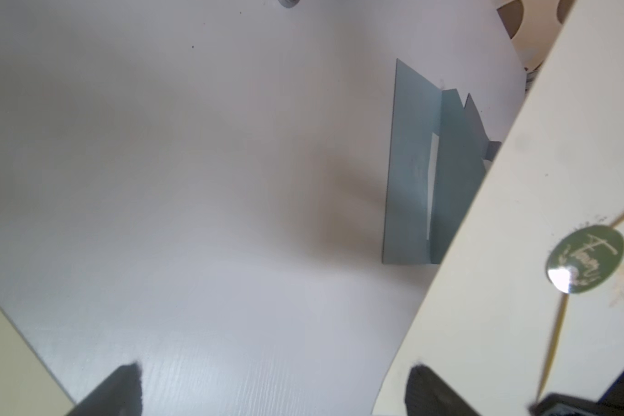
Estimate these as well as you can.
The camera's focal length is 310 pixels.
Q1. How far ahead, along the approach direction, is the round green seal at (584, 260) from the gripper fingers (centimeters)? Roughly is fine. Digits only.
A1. 5

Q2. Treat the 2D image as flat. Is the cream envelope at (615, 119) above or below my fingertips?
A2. above

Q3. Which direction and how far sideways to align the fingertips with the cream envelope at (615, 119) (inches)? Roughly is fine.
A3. 5 right

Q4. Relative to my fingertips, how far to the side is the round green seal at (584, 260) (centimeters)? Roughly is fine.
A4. 14 right

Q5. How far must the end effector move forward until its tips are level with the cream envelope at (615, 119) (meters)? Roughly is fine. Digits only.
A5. 0.06

